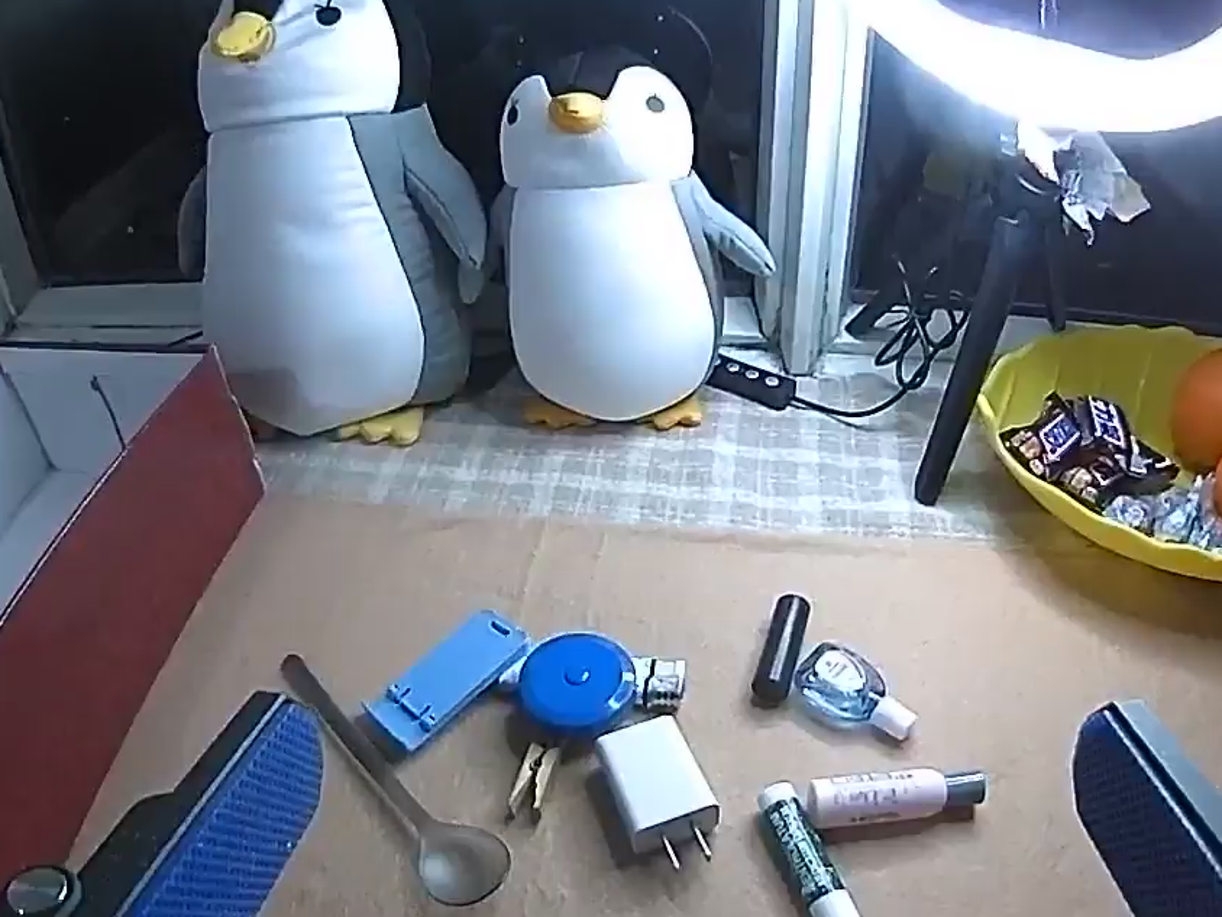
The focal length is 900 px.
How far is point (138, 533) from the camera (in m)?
0.360
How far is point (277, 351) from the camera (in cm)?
47.5
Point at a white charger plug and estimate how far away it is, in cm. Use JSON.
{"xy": [660, 794], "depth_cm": 32.3}
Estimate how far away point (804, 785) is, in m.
0.351
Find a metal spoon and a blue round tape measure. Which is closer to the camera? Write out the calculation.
Metal spoon: pixel (459, 859), depth ≈ 31.3 cm
Blue round tape measure: pixel (581, 683), depth ≈ 36.3 cm
Compare the depths: 31.3 < 36.3
Closer to the camera: metal spoon
